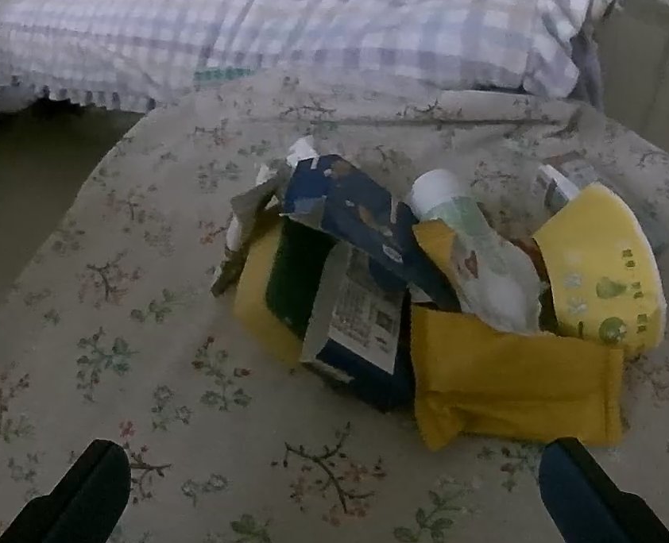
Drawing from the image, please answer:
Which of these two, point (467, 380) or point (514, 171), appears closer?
point (467, 380)

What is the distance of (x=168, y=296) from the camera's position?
12.45 inches

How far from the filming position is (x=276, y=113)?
17.49 inches

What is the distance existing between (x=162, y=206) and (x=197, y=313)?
126 millimetres

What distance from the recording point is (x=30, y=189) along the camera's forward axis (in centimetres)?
96.9

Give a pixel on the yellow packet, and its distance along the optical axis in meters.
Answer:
(518, 389), 0.229 meters

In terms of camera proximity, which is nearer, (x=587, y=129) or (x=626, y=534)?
(x=626, y=534)

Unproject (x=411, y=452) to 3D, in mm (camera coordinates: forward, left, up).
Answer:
(238, -40, -93)

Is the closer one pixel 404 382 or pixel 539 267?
pixel 404 382

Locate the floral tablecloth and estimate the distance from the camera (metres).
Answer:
(335, 540), 0.206 metres

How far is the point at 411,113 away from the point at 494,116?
7.8 centimetres

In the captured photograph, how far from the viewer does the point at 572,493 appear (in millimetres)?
87

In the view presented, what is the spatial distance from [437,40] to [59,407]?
0.409m

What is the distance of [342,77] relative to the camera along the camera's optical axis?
1.436ft

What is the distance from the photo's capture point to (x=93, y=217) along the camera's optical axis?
15.18 inches

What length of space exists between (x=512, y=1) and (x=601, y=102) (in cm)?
14.6

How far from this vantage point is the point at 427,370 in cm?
24.2

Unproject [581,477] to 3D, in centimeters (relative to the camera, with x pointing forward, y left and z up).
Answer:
(8.5, -5.1, -4.2)

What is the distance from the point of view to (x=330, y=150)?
1.424 feet
